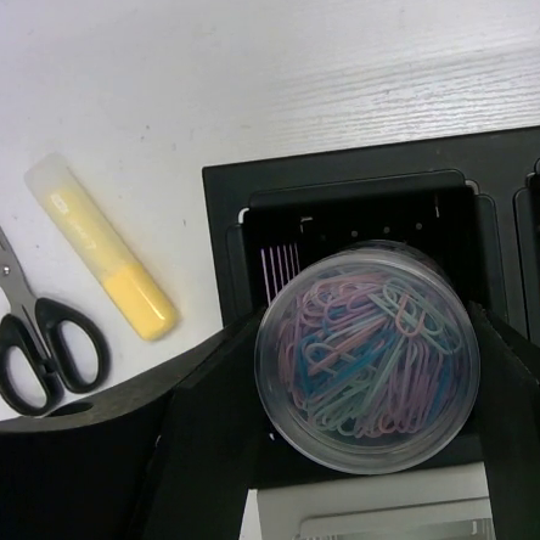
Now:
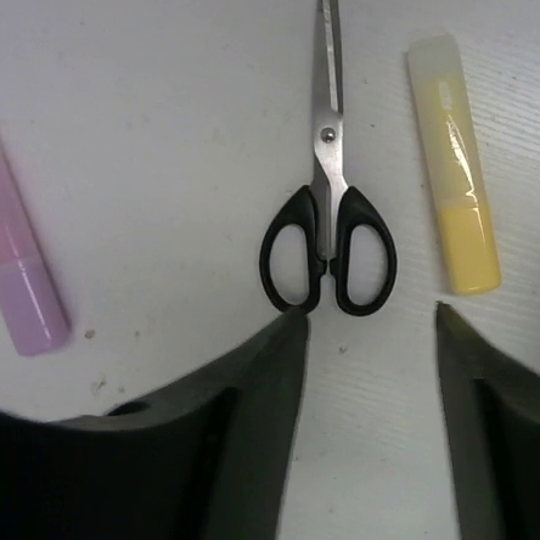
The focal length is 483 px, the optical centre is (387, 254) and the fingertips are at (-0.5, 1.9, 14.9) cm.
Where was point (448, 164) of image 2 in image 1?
[87, 249]
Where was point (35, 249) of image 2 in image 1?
out of view
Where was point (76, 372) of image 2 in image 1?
out of view
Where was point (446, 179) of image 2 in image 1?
[93, 260]
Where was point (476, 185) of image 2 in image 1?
[111, 257]
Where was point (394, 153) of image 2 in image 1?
[62, 258]
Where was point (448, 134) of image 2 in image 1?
[75, 229]
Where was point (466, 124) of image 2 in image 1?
[89, 215]
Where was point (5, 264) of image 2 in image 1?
out of view
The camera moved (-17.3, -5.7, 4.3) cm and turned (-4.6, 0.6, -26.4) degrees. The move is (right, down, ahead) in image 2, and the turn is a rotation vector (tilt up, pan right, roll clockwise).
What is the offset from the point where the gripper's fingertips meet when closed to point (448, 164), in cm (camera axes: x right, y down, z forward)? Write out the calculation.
Match in image 1: (87, 249)
Lens distortion: small
Corrected for the turn = (87, 249) rotated by (4.6, -0.6, 26.4) degrees = (119, 74)
Disparity in x = 119 - 448 = -329 px
Pixels from centre = 119 - 387 = -268 px
Depth = (focal length × move right - pixels from centre × move ahead) / disparity = (483 × (-17.3) - (-268) × 4.3) / (-329) = (-8355.9 - (-1152.4)) / (-329) = -7203.5 / (-329) = 21.9 cm
Right of the camera = (x - centre x) × depth / focal length = (448 - 387) × 21.9 / 483 = 2.8 cm
Down from the camera = (y - centre y) × depth / focal length = (164 - 254) × 21.9 / 483 = -4.1 cm
Offset = (right, down, depth) - fingertips = (2.8, -4.1, 21.9) - (-0.5, 1.9, 14.9) = (3.3, -6.0, 7.0) cm
Between the fingers? no
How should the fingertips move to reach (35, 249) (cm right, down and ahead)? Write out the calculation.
Match in image 1: out of view, so can't triangulate
Depth by eye ≈ 22.9 cm
Right of the camera ≈ -17.0 cm
Down from the camera ≈ -0.2 cm
Offset = (right, down, depth) - fingertips = (-17.0, -0.2, 22.9) - (-0.5, 1.9, 14.9) = (-16.5, -2.1, 8.0) cm
Between the fingers? no
